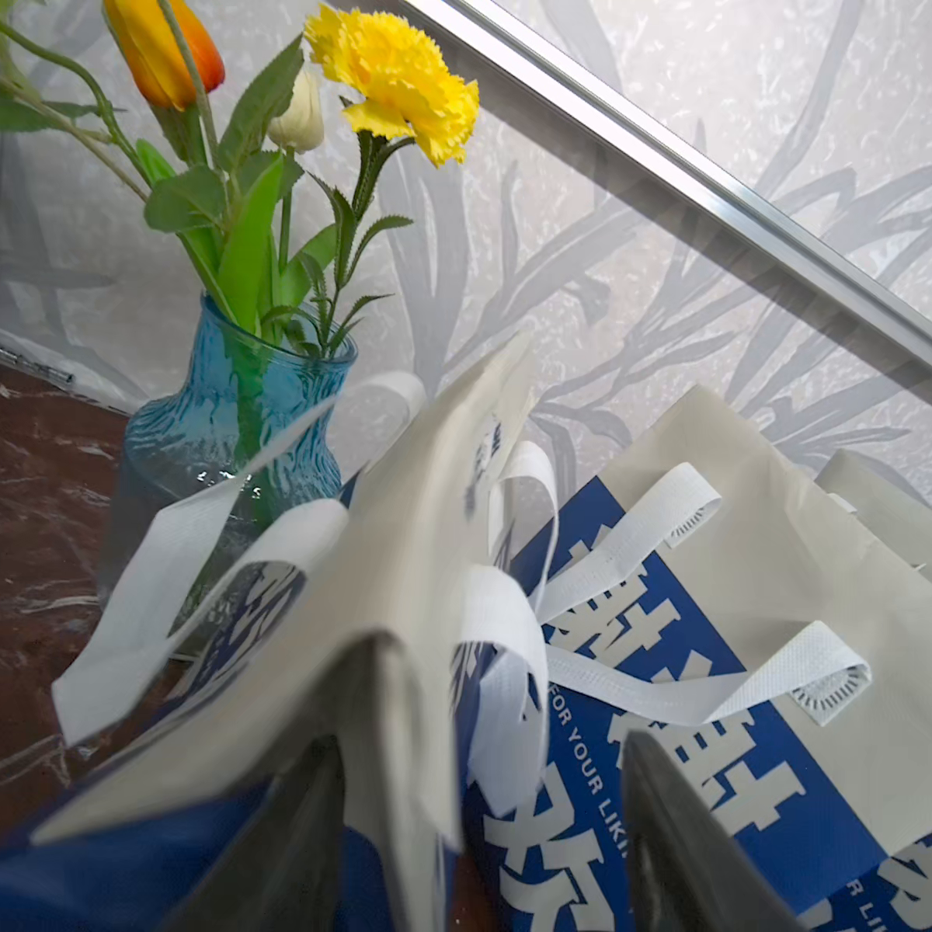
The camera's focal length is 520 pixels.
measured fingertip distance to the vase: 0.252 m
